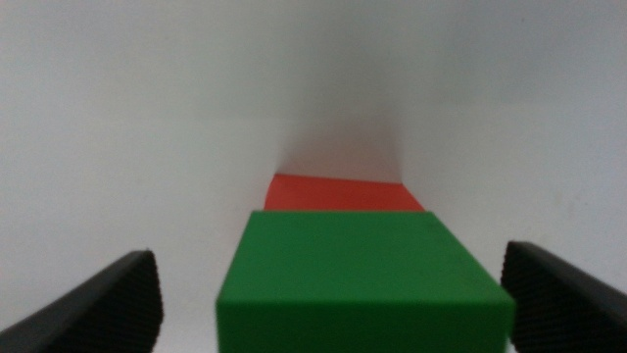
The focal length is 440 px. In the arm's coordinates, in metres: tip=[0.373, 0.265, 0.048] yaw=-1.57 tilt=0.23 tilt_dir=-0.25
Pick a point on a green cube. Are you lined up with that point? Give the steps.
Green cube: pixel (364, 284)
Spot straight below the gripper: (320, 244)
Offset right in the image ≈ 0.002 m
Offset up in the image ≈ 0.018 m (measured in the arm's xy plane; from this camera angle, the point appears below the landing spot)
Image right, in the arm's axes = (cos(yaw), sin(yaw)) = (cos(-1.57), sin(-1.57)) = (0.001, -1.000)
Image up, in the arm's axes = (-sin(yaw), cos(yaw)) = (1.000, 0.001)
Move = offset right · image right + offset up · image up = 0.002 · (0.001, -1.000) + 0.018 · (1.000, 0.001) = (0.018, -0.002) m
Goal = tip + move = (0.373, 0.265) + (0.018, -0.002) = (0.391, 0.263) m
Distance to move = √(0.018² + (-0.002)²) = 0.018 m
Lined up (within 0.02 m)? 0.018 < 0.02, so yes
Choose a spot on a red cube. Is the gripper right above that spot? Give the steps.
Red cube: pixel (342, 192)
Spot straight below the gripper: (320, 244)
Offset right in the image ≈ 0.007 m
Offset up in the image ≈ 0.022 m
Image right, in the arm's axes = (cos(yaw), sin(yaw)) = (cos(-1.57), sin(-1.57)) = (0.001, -1.000)
Image up, in the arm's axes = (-sin(yaw), cos(yaw)) = (1.000, 0.001)
Move = offset right · image right + offset up · image up = 0.007 · (0.001, -1.000) + 0.022 · (1.000, 0.001) = (0.022, -0.007) m
Goal = tip + move = (0.373, 0.265) + (0.022, -0.007) = (0.395, 0.258) m
Distance to move = √(0.022² + (-0.007)²) = 0.023 m
Lined up (within 0.02 m)? 0.023 ≥ 0.02, so no
